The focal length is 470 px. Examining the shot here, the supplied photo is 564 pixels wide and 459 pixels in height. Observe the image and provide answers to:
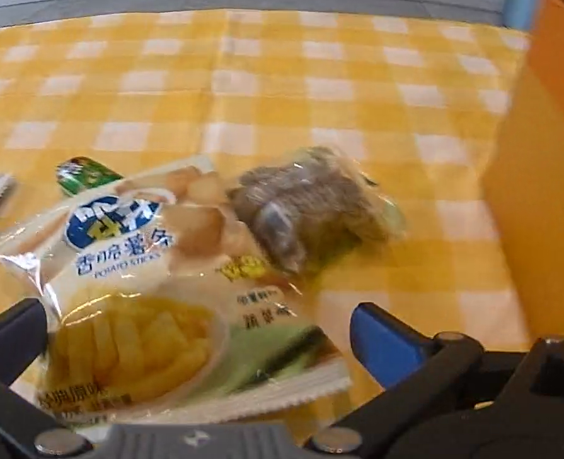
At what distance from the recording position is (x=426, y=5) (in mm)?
1382

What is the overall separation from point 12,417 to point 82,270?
3.51 inches

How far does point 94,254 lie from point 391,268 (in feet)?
0.402

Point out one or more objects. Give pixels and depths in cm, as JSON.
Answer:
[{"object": "potato stick bag", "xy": [169, 290], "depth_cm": 13.7}]

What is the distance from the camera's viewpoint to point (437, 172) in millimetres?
244

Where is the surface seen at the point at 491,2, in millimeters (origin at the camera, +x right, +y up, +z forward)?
(749, 740, 1373)

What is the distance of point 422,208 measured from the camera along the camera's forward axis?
0.227 meters

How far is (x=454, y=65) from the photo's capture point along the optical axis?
1.060 ft

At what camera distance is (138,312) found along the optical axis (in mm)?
133

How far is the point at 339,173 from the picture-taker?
194mm

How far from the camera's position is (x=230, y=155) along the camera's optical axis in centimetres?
24.5

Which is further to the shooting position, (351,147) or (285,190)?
(351,147)

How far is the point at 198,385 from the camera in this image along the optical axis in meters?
0.116

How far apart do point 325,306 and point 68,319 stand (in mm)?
99

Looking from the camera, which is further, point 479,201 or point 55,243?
point 479,201

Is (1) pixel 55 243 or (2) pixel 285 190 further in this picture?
(2) pixel 285 190

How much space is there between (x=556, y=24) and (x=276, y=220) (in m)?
0.143

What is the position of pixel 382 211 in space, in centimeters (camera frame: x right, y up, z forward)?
(4.1, 0.7, 19.3)
